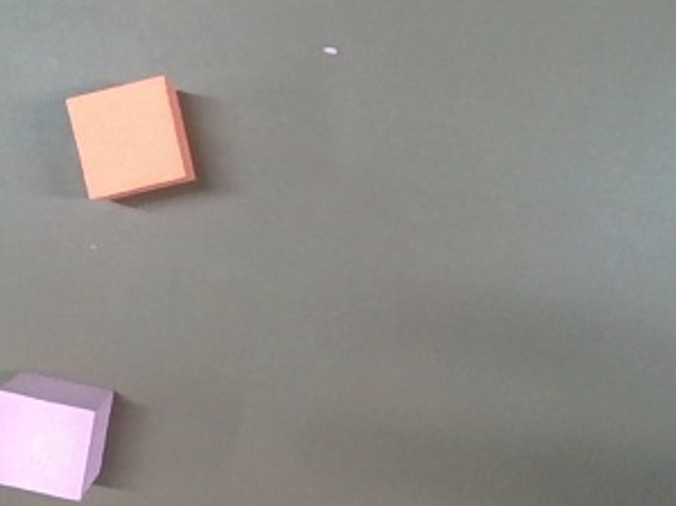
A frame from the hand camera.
Hooking the purple block at (50, 423) and towing it rightward across the picture would take it which way, away from the centre or toward the centre? Format: JSON Answer: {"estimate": "toward the centre"}
Suppose a toy car drives from the purple block at (50, 423) straight to the photo's left side. Does it have to cross the middle of the photo? Format: JSON Answer: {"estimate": "no"}
